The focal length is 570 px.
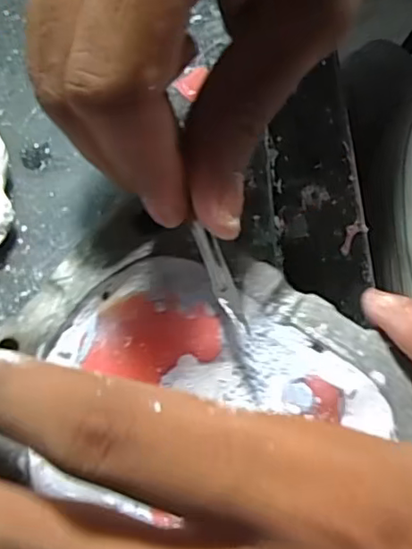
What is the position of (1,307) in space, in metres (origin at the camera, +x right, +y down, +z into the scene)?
(-0.078, 0.013, 0.214)

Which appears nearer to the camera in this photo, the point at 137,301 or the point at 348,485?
the point at 348,485

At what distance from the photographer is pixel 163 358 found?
169mm

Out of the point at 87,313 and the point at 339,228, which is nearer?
the point at 87,313

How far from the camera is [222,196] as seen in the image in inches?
6.06

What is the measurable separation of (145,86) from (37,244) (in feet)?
0.395

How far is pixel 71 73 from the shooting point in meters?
0.122

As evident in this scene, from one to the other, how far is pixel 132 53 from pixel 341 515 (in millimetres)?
96

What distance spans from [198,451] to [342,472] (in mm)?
25

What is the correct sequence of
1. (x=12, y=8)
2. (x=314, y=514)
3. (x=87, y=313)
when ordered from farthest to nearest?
(x=12, y=8), (x=87, y=313), (x=314, y=514)

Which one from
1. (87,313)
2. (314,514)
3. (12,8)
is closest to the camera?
(314,514)

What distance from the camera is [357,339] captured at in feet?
0.552

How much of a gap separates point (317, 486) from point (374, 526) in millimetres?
10

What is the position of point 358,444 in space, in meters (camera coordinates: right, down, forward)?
(0.027, 0.031, 0.105)

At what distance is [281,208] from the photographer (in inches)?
9.34

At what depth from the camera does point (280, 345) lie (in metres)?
0.172

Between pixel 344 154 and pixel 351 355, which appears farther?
pixel 344 154

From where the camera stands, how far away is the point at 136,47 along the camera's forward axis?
118 millimetres

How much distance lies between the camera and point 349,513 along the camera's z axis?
0.095 metres

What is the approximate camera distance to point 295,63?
153 mm

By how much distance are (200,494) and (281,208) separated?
6.15 inches

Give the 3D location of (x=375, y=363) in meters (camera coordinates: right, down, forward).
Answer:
(0.048, 0.025, 0.165)

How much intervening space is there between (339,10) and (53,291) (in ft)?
0.367
